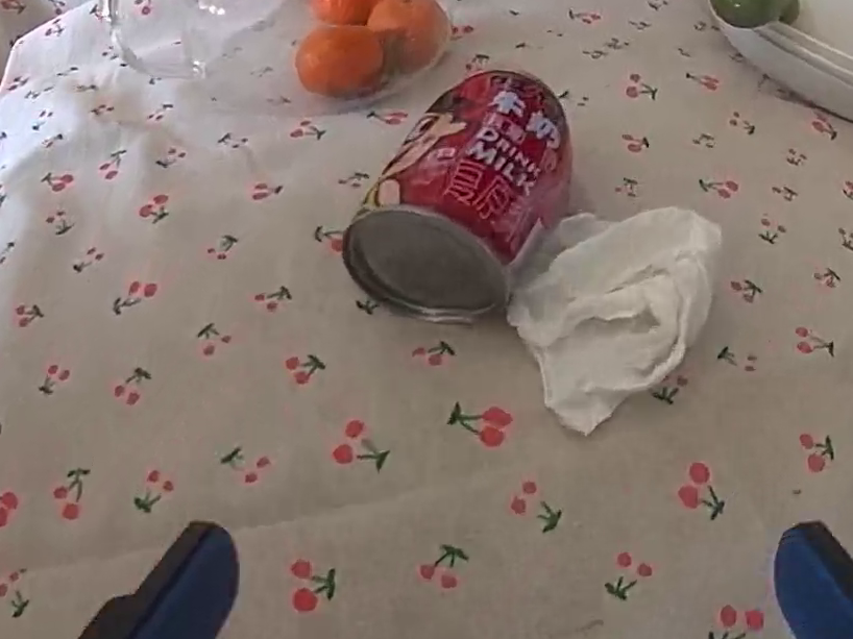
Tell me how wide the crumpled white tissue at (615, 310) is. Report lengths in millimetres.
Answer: about 52 millimeters
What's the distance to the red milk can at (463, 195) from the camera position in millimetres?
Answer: about 167 millimeters
